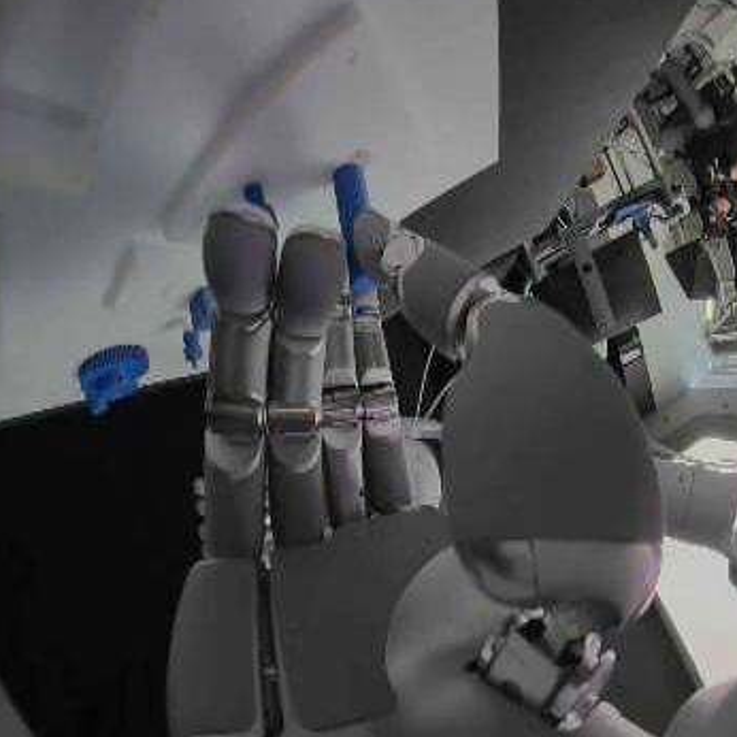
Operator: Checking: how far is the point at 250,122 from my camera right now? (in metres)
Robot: The camera is 0.085 metres from the point at 250,122.
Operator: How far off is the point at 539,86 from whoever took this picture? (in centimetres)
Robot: It's about 11.7 centimetres away.
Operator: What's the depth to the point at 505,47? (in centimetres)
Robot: Maybe 9.0 centimetres.
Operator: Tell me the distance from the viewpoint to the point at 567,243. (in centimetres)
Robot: Looks like 86.2 centimetres.
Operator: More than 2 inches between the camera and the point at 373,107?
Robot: Yes
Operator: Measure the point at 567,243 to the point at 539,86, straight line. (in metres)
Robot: Estimated: 1.012 metres.
